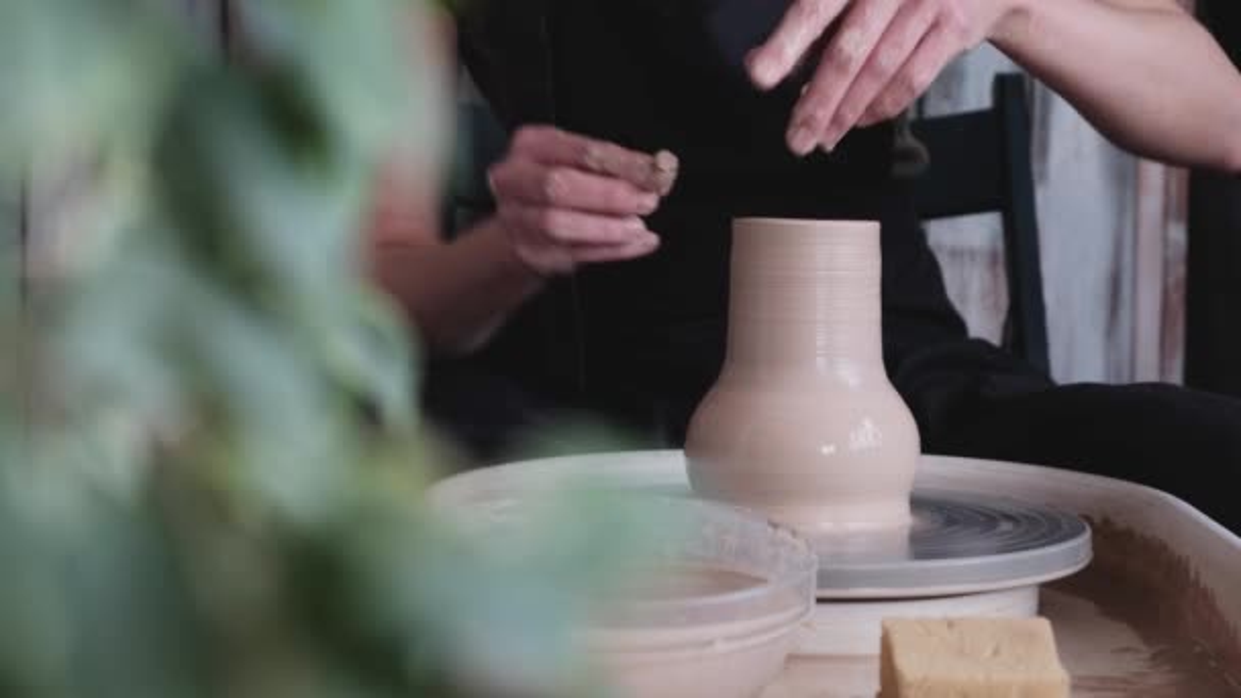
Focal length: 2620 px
[request] Length of the potter's wheel at [854, 556] (longest side)? Roughly is fine. Write numbers in words.
[reply] One foot.
[request] Which one is more distant from the lens: the chair backrest at [993, 186] or the clay vase at [805, 386]?
[reply] The chair backrest.
[request] How far is the potter's wheel at [854, 556] from where the picture was taken? Roughly is fine. Write numbers in words.
[reply] Four feet.
